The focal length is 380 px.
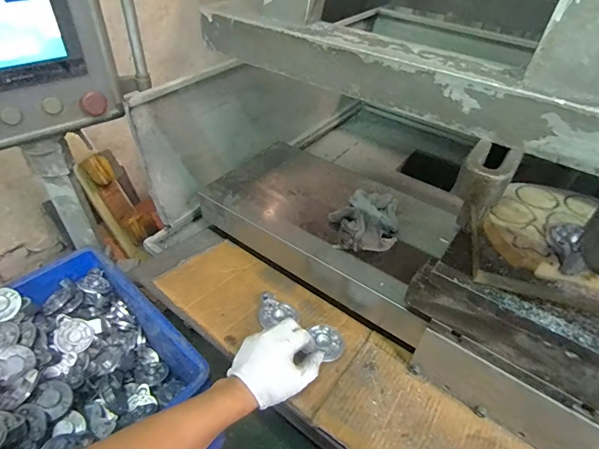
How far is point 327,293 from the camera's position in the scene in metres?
0.658

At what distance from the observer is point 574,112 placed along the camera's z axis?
0.245m

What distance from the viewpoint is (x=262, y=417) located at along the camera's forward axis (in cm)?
121.4

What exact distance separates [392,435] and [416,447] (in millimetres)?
31

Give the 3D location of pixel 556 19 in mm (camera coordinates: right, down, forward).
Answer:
(165, -132, 250)

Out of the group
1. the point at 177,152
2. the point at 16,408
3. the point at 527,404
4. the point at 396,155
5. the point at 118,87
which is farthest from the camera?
the point at 396,155

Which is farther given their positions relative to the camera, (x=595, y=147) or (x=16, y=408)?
(x=16, y=408)

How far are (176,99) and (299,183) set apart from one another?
0.274m

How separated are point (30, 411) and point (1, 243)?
3.663 feet

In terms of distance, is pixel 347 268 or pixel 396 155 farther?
pixel 396 155

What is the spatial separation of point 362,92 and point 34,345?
2.223 feet

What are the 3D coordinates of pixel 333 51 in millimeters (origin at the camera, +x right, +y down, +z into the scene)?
(28, -144, 317)

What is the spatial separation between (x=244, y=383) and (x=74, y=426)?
0.319m

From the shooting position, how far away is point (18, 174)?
1.295 metres

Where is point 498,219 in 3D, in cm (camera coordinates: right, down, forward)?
(23.9, -0.7, 46.7)

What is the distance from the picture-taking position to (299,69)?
0.343 meters

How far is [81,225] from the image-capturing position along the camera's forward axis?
789 mm

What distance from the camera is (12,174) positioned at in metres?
1.276

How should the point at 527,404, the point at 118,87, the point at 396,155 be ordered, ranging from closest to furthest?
1. the point at 527,404
2. the point at 118,87
3. the point at 396,155

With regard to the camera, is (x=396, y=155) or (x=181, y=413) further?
(x=396, y=155)

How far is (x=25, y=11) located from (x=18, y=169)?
969 mm

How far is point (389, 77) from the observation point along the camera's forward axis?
30.1 cm

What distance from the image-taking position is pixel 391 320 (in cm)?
62.0
